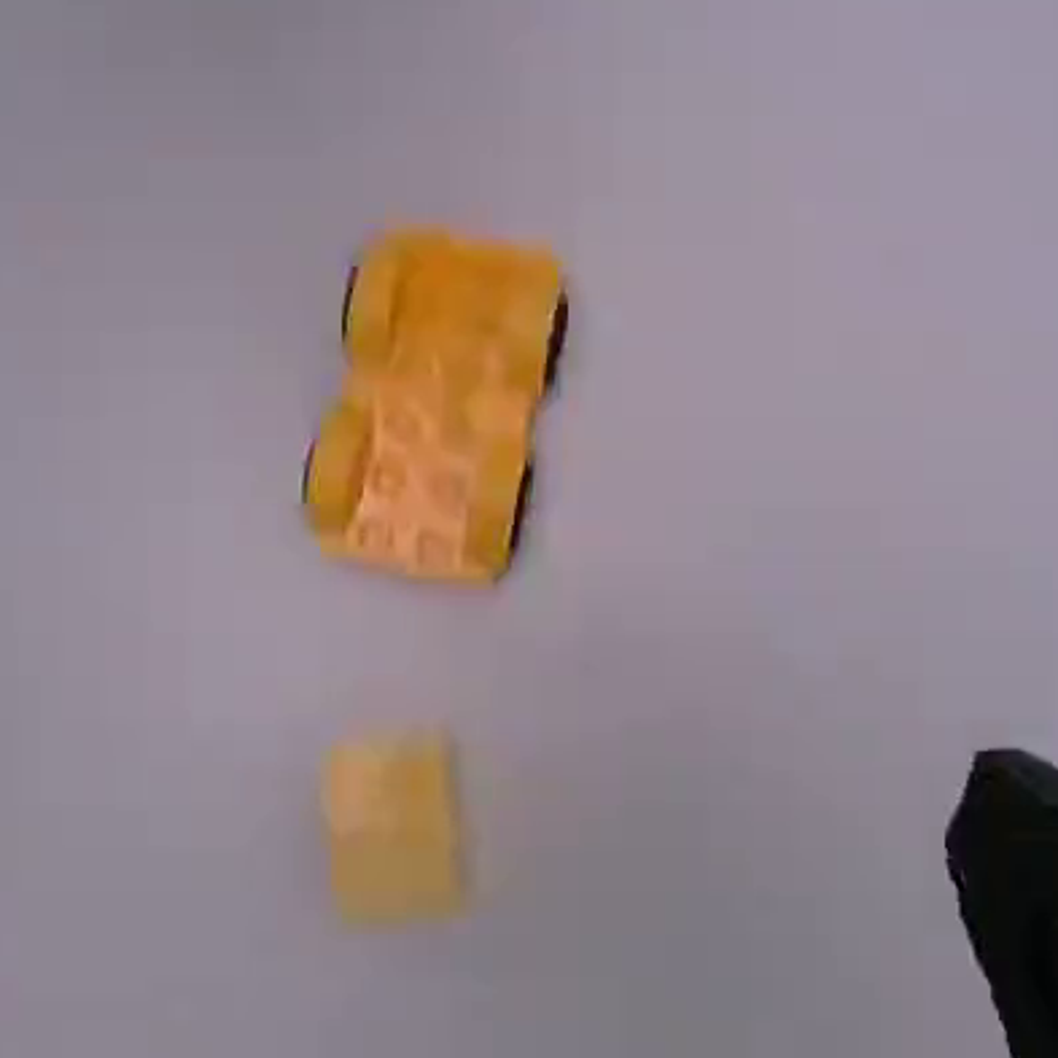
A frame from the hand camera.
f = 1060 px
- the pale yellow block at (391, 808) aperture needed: 34 mm
